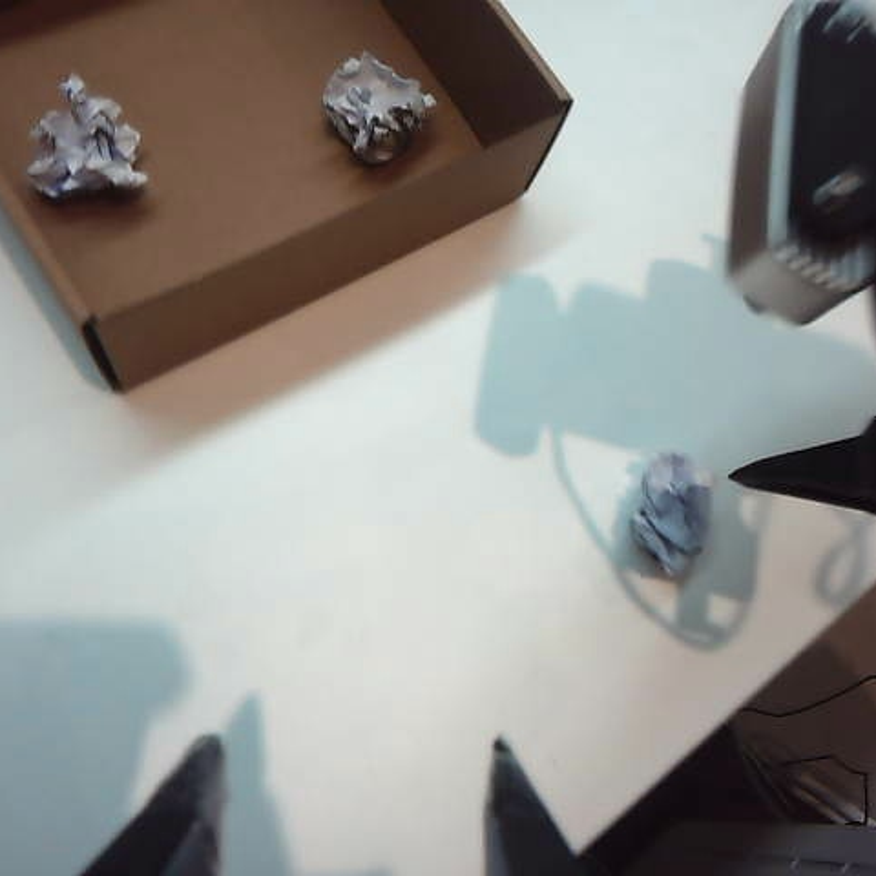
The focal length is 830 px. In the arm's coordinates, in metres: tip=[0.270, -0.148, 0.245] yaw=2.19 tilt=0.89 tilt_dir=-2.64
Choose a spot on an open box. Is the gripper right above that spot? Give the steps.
Open box: pixel (296, 274)
Going straight down, the gripper lands at: (317, 766)
Error right in the image ≈ -0.021 m
Error up in the image ≈ 0.176 m
Image right, in the arm's axes = (cos(yaw), sin(yaw)) = (cos(2.19), sin(2.19)) = (-0.580, 0.814)
Image up, in the arm's axes = (-sin(yaw), cos(yaw)) = (-0.814, -0.580)
Move = error right · image right + error up · image up = -0.021 · (-0.580, 0.814) + 0.176 · (-0.814, -0.580) = (-0.131, -0.119) m
Target = tip + move = (0.270, -0.148) + (-0.131, -0.119) = (0.139, -0.267) m
Distance to move = √((-0.131)² + (-0.119)²) = 0.177 m
Lined up (within 0.02 m)? 0.177 ≥ 0.02, so no
